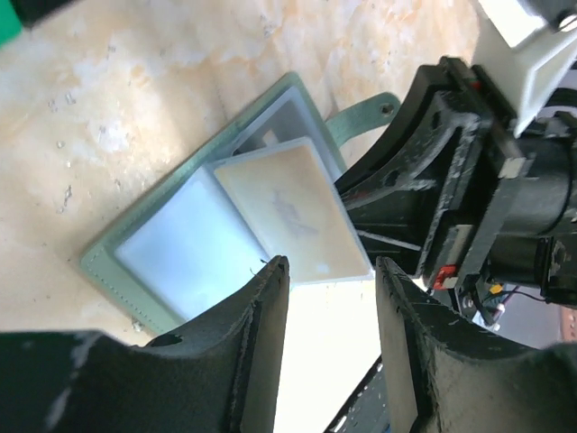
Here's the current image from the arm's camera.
Question: Determine whether the spot at pixel (379,271) is located at a distance greater than 23 centimetres from the camera.
Answer: no

Question: Determine whether the spot at pixel (118,79) is located at a distance greater than 9 centimetres from the camera.
Answer: yes

Question: Determine whether the spot at pixel (366,259) is located at a distance greater than 50 centimetres from the camera.
Answer: no

Question: Determine whether the spot at pixel (411,203) is located at a distance greater than 40 centimetres from the camera.
Answer: no

Question: Determine whether the spot at pixel (323,353) is located at a distance greater than 60 centimetres from the camera.
Answer: no

